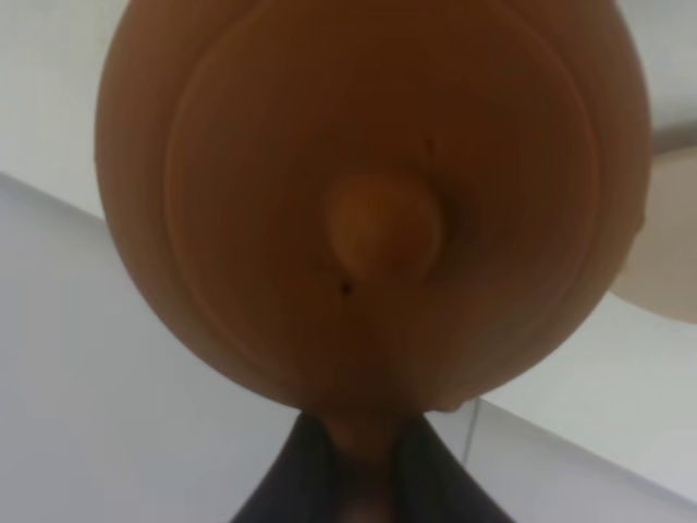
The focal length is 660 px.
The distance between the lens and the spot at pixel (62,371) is 39.2 cm.
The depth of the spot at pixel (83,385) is 39.5 cm.
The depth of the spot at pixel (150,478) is 40.6 cm.
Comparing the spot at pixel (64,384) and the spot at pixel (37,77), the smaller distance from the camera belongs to the spot at pixel (37,77).
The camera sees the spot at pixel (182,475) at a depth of 40.6 cm.
